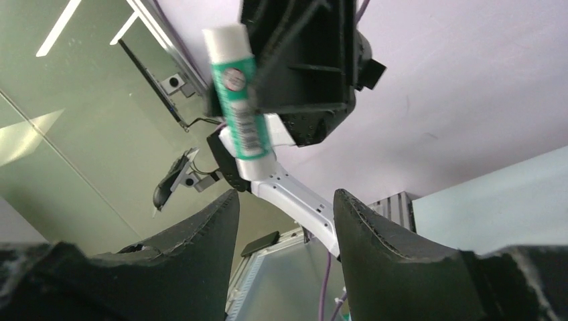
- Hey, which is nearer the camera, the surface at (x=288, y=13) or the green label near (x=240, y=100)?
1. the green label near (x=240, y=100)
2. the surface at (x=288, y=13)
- 1
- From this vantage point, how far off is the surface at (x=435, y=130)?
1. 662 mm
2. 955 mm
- 1
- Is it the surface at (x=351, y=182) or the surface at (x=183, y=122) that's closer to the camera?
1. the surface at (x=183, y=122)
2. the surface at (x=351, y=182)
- 1
